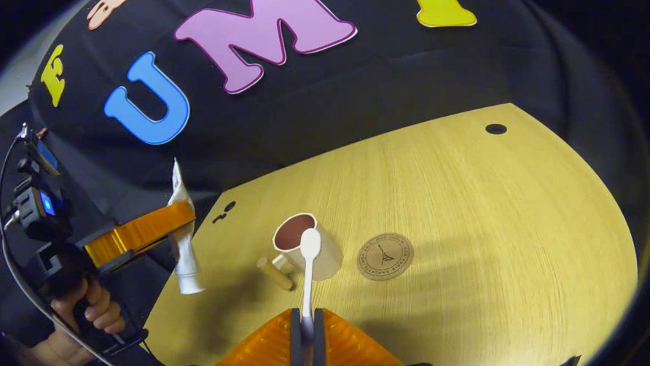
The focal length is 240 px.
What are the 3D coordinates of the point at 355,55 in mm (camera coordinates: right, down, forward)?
(82, -350, 486)

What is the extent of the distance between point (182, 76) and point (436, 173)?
2.216 feet

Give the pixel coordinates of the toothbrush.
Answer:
[308, 270]

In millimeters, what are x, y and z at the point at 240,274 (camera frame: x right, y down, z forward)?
(-196, 242, 484)

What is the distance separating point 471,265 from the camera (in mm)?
259

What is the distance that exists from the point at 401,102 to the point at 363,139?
0.18 m

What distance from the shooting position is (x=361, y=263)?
35.9 cm

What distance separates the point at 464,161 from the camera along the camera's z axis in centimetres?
42.7

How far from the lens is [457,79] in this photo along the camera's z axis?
1.653 ft

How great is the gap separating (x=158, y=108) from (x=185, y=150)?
20.1 centimetres

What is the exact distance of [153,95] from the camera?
0.51m

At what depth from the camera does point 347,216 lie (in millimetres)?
474

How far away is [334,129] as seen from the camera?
0.67 meters

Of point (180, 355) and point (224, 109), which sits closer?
point (180, 355)

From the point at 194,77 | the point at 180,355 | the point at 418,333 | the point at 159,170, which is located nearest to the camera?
the point at 418,333

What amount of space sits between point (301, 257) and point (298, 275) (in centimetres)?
10.3

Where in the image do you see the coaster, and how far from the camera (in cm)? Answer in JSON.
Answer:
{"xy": [385, 256], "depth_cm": 34.7}

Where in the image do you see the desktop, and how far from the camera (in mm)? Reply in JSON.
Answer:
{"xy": [486, 248], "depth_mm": 264}

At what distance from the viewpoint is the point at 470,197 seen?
1.156ft

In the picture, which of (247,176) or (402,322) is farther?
(247,176)
